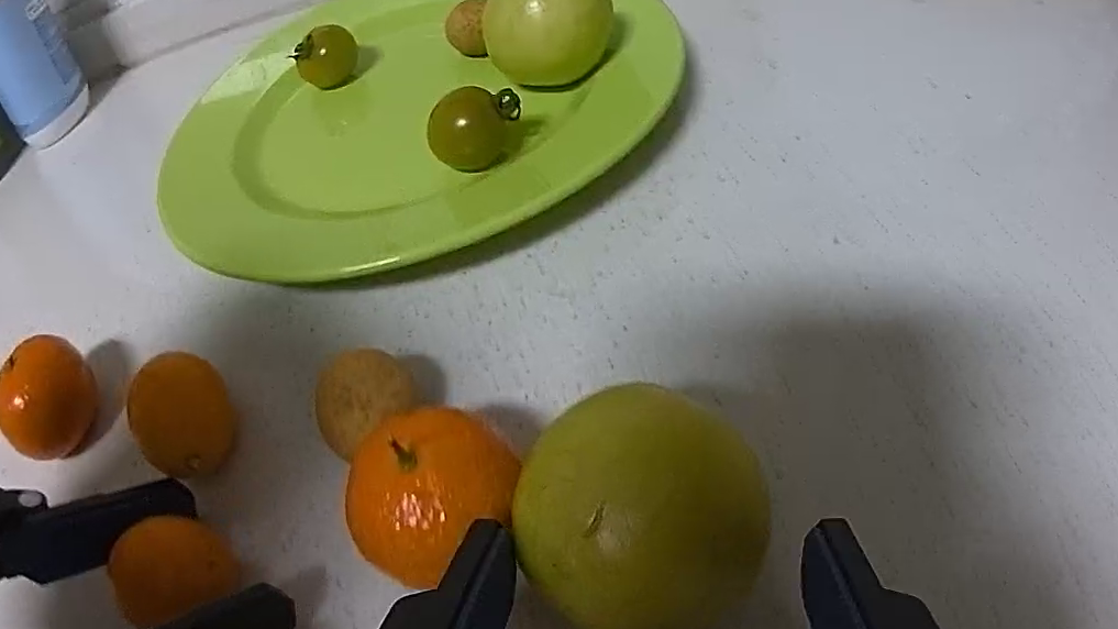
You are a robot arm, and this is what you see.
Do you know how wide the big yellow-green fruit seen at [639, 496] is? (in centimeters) roughly 4.6 cm
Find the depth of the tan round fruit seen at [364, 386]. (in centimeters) 15.1 cm or so.
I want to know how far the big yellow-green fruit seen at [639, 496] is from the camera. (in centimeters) It's roughly 10.6 cm from the lens.
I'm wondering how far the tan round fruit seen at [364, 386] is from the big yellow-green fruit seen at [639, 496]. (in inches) Estimated: 3.2 in.
